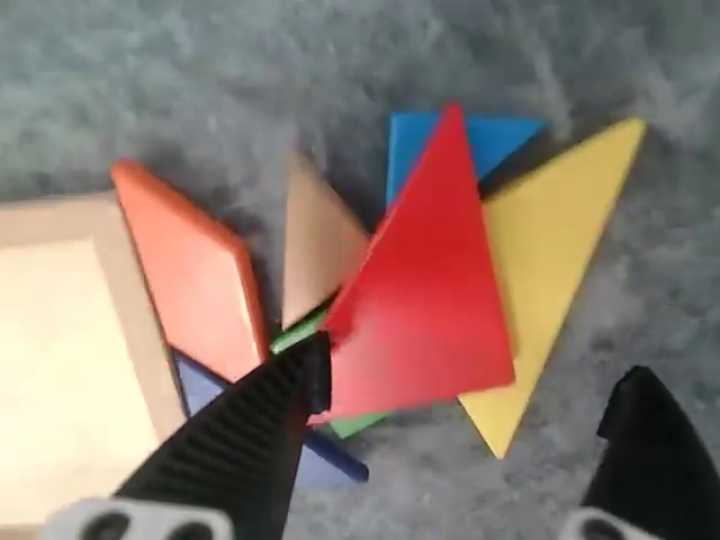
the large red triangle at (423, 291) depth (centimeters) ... 12
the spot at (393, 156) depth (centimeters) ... 12
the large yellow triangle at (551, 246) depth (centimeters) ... 12
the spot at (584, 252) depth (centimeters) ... 12
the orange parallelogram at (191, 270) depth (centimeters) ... 13
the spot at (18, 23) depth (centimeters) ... 12
